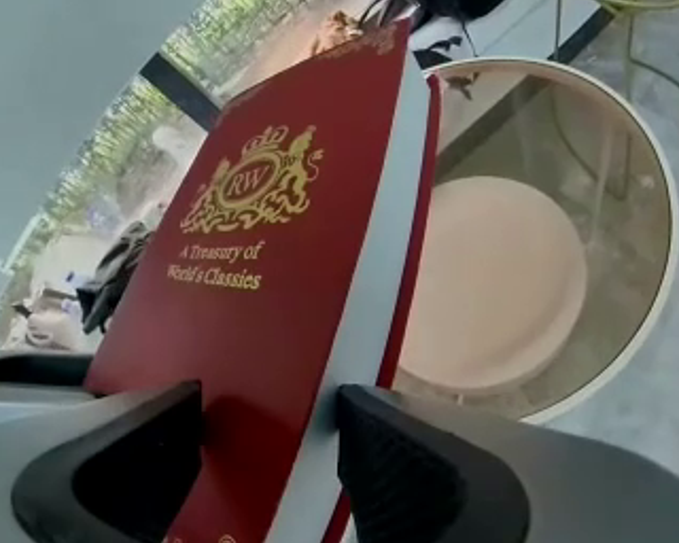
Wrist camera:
The distance from the camera to point (170,115) comes out to 103.2 centimetres.
The picture puts point (508,348) at a depth of 53.7 centimetres.
Measured from the camera, point (349,355) is 10.1 centimetres away.
Looking through the camera, point (183,302) is about 11.7 centimetres away.
Point (223,202) appears at a camera distance of 12.5 centimetres.
